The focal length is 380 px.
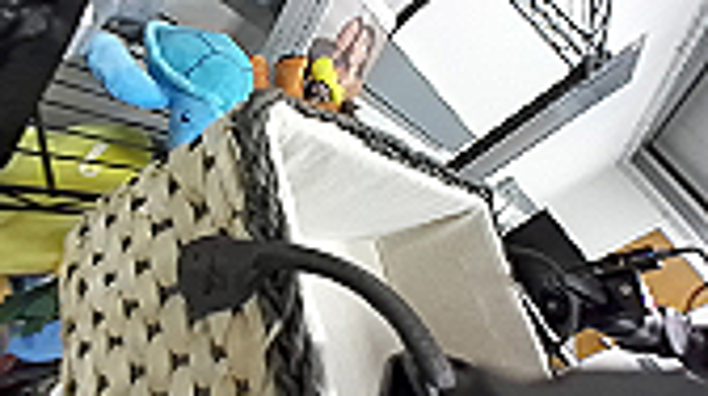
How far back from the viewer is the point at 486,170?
2132 millimetres

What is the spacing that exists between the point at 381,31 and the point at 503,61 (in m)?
0.673

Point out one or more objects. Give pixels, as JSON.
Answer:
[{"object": "loop handle", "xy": [313, 263]}]

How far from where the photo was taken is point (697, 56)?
6.079ft

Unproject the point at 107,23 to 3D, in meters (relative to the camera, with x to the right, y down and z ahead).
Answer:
(-0.264, -0.203, 0.410)

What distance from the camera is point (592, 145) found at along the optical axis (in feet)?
8.465

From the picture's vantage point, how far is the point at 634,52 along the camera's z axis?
1.511 metres

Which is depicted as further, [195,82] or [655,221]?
[655,221]

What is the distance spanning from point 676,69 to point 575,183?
1763mm

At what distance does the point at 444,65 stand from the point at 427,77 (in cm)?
5.9

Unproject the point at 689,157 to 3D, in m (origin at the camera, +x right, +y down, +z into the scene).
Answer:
(2.778, -0.415, 3.064)

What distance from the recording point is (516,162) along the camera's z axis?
2.212 metres

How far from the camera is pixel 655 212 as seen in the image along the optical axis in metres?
3.332

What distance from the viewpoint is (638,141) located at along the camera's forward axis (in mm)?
2867

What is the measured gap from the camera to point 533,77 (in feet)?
4.265

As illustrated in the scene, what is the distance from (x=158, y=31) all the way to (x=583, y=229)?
3972 millimetres

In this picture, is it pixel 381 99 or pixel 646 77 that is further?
pixel 646 77
